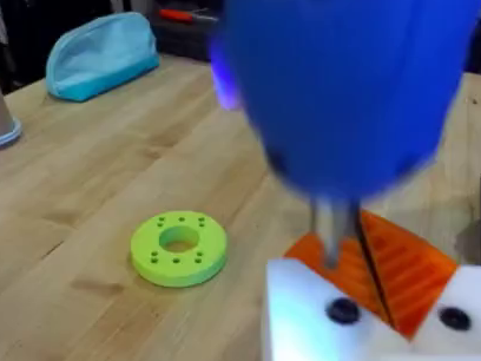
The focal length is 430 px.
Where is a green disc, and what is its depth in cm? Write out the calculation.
Location: (173, 268)
Edge pixels: (131, 249), (225, 249)
Span in pixels = 225 - 131 = 94 px
Real span ~ 8.5 cm
Depth = focal length * real span / span in pixels = 430 * 8.5 / 94 = 38.9 cm
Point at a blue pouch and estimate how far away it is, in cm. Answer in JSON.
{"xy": [103, 53], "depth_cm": 68.7}
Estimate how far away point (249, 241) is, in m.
0.43
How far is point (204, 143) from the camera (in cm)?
57.8
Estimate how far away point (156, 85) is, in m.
0.73
